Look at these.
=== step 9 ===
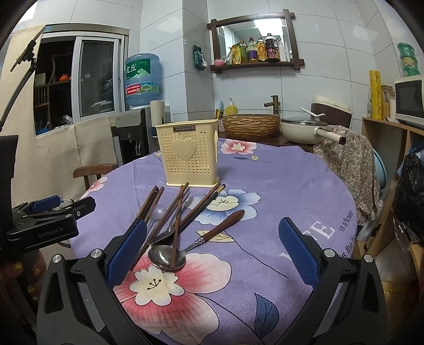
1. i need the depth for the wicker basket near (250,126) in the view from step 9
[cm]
87.9 cm
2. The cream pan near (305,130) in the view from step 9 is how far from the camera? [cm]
70.1 cm
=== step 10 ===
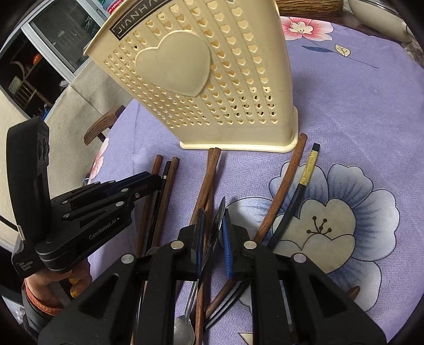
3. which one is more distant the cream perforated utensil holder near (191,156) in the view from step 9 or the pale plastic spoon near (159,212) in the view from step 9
the cream perforated utensil holder
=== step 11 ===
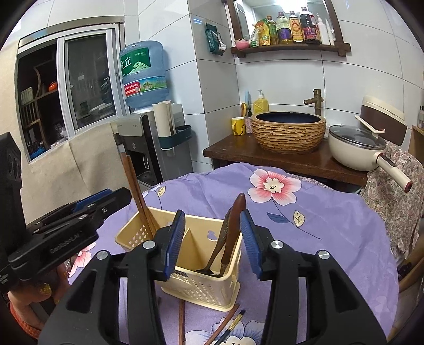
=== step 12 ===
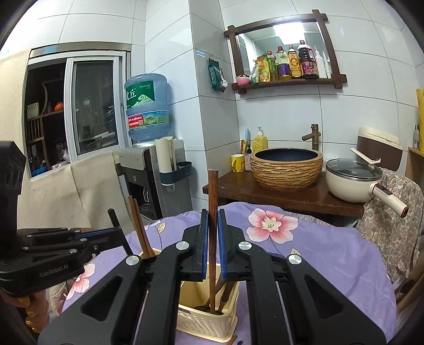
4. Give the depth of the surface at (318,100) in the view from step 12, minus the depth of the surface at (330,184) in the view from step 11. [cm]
23.7 cm
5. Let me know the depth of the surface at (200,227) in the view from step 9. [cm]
25.4 cm
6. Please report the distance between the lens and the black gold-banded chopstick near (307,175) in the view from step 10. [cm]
11.0 cm
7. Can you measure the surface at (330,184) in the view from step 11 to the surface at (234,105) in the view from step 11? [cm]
77.2 cm
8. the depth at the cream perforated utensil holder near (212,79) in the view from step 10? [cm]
9.0 cm
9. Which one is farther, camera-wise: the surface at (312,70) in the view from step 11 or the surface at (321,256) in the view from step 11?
the surface at (312,70) in the view from step 11
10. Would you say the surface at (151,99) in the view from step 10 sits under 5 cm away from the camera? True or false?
false
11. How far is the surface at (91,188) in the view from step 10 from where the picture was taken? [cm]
14.2 cm
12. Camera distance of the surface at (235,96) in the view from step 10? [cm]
9.9 cm
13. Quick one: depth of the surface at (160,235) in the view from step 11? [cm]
9.0 cm
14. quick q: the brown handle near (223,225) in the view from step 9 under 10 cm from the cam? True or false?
false
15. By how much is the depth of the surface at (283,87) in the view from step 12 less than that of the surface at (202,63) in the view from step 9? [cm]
14.5 cm
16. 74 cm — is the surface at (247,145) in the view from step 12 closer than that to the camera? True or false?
false
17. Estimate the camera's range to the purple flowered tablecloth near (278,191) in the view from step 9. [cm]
32.9 cm
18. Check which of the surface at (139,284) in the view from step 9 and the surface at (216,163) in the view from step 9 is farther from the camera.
the surface at (216,163) in the view from step 9
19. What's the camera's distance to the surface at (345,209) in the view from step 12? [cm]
45.5 cm
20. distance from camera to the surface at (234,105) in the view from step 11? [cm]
102.6 cm
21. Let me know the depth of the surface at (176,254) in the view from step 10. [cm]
7.4 cm
